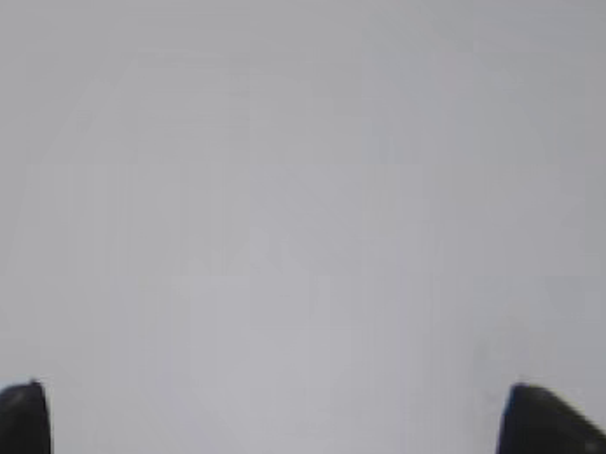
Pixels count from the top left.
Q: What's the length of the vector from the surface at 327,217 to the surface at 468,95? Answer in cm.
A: 8.5 centimetres.
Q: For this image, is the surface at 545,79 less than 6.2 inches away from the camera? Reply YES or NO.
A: NO.
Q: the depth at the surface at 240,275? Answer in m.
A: 0.349 metres.
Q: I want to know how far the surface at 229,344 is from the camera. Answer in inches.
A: 13.3 inches.
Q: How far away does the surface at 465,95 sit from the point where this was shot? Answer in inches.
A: 15.0 inches.
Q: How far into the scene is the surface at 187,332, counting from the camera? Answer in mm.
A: 339 millimetres.
